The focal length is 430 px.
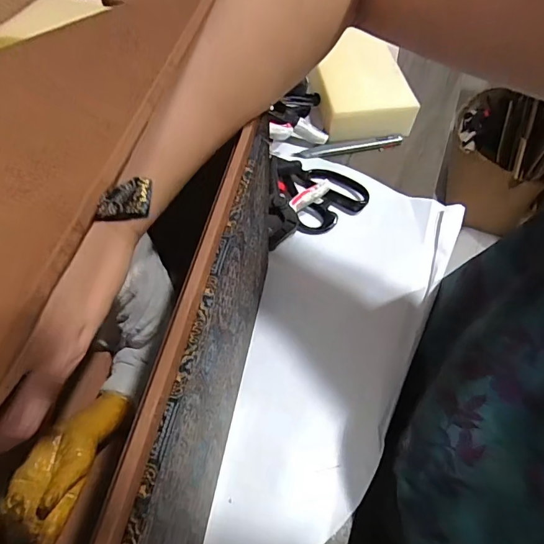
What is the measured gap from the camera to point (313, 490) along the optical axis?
0.352 m

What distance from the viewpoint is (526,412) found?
0.232m

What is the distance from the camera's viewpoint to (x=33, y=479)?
249 mm

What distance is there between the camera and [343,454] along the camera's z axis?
0.368 m

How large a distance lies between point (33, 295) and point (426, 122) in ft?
2.101

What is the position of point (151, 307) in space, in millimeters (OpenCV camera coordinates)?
(-91, 27, 325)

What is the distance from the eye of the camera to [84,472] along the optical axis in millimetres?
252

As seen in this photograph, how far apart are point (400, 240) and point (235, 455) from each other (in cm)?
31.5

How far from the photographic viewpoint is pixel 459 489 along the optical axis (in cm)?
25.6

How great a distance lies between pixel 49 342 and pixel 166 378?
0.272ft

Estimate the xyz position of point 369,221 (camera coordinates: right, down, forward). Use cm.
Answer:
(11.9, -6.2, 52.4)

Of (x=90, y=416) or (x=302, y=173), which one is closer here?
(x=90, y=416)

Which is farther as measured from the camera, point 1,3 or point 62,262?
point 1,3

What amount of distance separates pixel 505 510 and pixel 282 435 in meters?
0.186

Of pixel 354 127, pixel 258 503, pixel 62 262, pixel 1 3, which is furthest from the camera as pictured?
pixel 1 3

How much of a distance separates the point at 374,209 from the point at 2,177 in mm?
429

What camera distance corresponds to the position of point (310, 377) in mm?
405

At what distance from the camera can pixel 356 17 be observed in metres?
0.272

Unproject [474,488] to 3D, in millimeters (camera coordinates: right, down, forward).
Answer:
(118, 126, 250)

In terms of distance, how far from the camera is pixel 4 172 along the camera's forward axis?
17.3cm

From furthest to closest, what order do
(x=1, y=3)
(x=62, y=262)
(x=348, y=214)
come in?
(x=1, y=3), (x=348, y=214), (x=62, y=262)

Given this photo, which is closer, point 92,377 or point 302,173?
point 92,377
